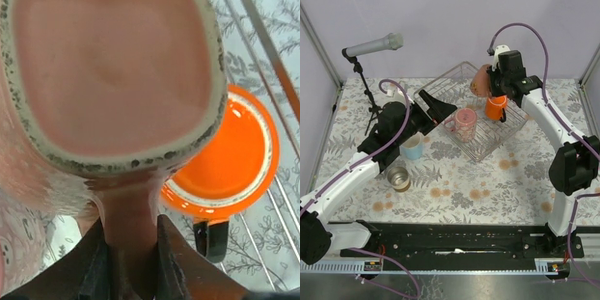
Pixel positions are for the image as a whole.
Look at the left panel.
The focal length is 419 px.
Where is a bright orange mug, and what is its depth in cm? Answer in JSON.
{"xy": [226, 158], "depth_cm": 24.6}
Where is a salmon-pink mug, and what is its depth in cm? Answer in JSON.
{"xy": [109, 63], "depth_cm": 9.0}
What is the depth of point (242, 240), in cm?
35.6
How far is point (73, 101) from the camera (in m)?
0.087
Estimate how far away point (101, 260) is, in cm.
10.2
